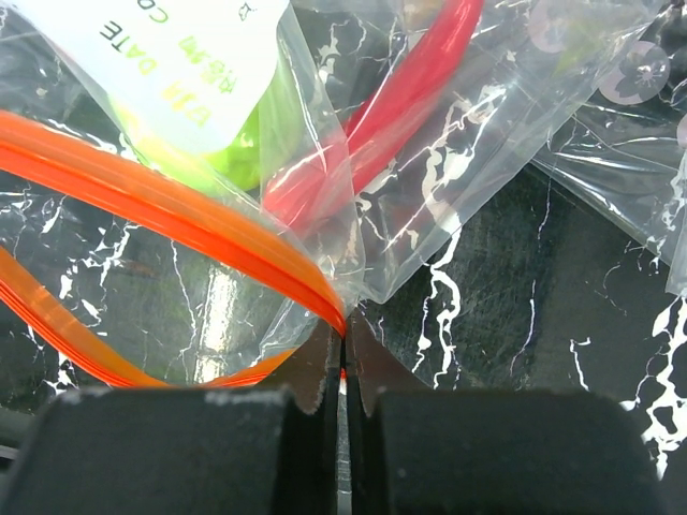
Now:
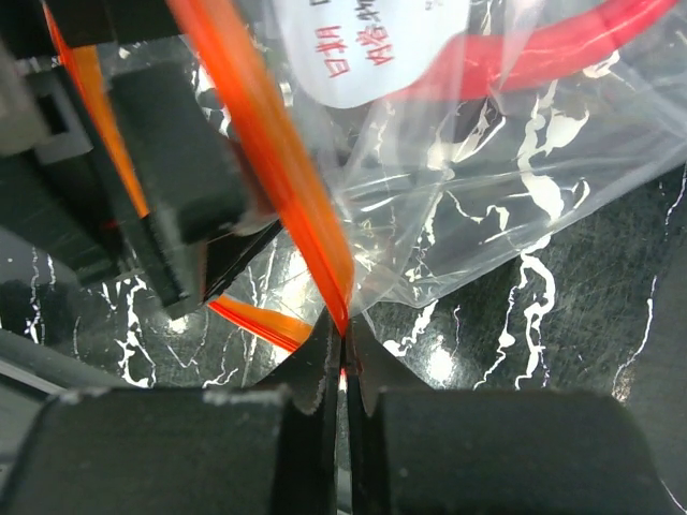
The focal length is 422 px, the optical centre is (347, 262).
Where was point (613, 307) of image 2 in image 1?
[505, 308]
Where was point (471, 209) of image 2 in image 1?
[387, 233]
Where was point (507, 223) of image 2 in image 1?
[416, 243]
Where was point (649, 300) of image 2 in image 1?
[531, 300]
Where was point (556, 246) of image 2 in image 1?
[458, 261]
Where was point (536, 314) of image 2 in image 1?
[446, 319]
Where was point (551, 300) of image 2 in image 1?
[457, 307]
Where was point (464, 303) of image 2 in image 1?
[386, 314]
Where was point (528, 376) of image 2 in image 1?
[444, 372]
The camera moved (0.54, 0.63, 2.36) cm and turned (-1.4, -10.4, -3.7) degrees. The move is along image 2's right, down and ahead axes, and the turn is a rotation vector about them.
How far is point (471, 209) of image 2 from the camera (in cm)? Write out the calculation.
Same point in image 1: (387, 233)
Lens distortion: small
Without the rotation = (387, 233) rotated by (1.4, 10.4, 3.7) degrees = (469, 227)
Disparity in y = 227 - 209 = 18 px
Pixels from centre = 227 - 262 = -35 px
Depth = (focal length * move down - pixels from centre * move ahead) / disparity = (422 * 0.63 - (-35) * 2.36) / 18 = (265.86 - (-82.6)) / 18 = 348.46 / 18 = 19.4 cm
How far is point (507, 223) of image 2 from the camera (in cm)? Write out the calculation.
Same point in image 1: (416, 243)
Lens distortion: small
Without the rotation = (416, 243) rotated by (1.4, 10.4, 3.7) degrees = (500, 239)
Disparity in y = 239 - 223 = 16 px
Pixels from centre = 239 - 262 = -23 px
Depth = (focal length * move down - pixels from centre * move ahead) / disparity = (422 * 0.63 - (-23) * 2.36) / 16 = (265.86 - (-54.28)) / 16 = 320.14 / 16 = 20.0 cm
